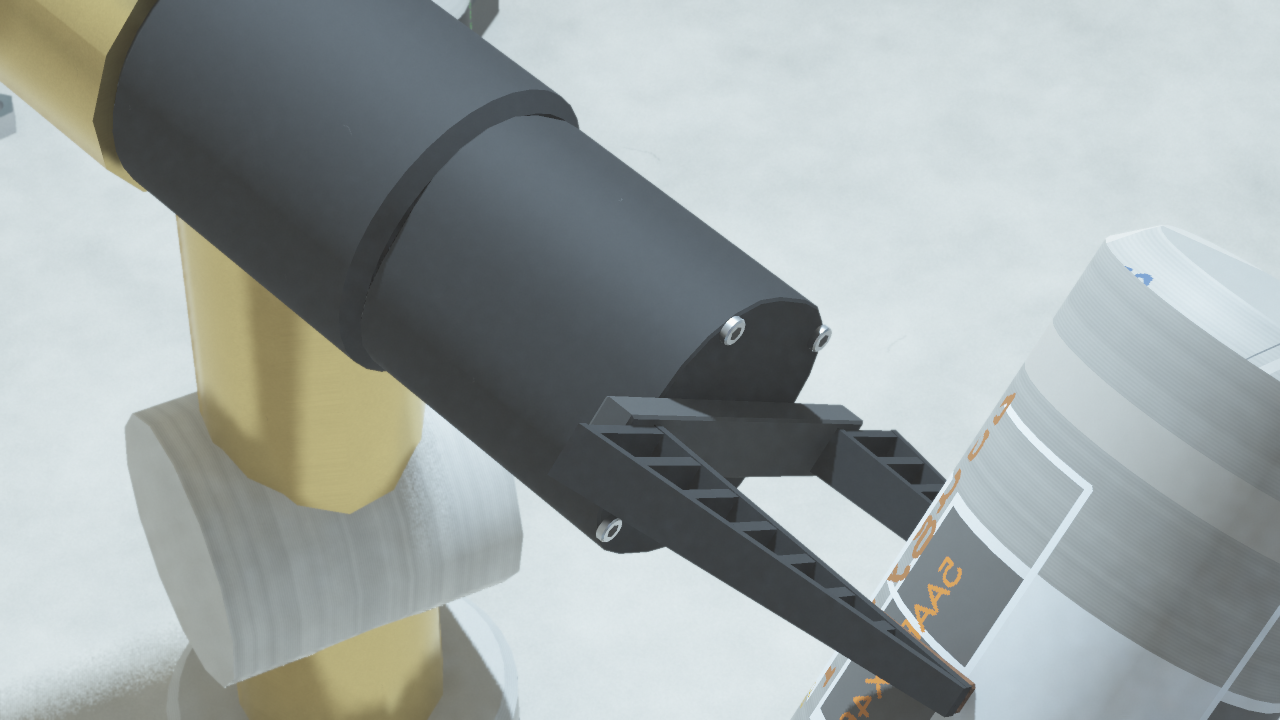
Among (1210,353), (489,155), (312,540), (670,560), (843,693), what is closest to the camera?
(1210,353)

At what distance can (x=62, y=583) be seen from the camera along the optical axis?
0.970m

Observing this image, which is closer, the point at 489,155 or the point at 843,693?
the point at 843,693

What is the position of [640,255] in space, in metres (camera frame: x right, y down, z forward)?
(0.000, -0.017, 0.474)

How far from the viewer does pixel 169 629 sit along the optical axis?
954mm

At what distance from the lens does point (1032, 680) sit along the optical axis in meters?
0.427

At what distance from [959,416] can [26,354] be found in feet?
1.111

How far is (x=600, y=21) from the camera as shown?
47.92 inches

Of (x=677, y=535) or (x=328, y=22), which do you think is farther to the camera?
(x=328, y=22)

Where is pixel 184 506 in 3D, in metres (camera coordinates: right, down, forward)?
(-0.124, 0.040, 0.794)

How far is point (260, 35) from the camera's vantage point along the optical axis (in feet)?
1.642

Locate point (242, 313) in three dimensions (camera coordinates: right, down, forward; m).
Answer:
(-0.103, -0.012, 0.749)

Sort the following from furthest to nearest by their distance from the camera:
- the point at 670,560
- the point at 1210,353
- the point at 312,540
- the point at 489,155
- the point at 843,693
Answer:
the point at 670,560
the point at 312,540
the point at 489,155
the point at 843,693
the point at 1210,353

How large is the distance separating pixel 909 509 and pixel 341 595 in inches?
12.90

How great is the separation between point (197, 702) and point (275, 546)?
0.111m

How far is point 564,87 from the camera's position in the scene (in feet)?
3.877

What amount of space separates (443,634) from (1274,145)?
43.2 cm

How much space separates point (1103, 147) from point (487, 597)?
0.340 metres

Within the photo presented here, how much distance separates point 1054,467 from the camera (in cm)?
42.8

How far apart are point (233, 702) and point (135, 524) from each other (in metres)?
0.128

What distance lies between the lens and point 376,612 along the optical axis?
0.819 m

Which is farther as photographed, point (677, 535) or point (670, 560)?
point (670, 560)

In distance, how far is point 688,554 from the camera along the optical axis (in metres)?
0.430
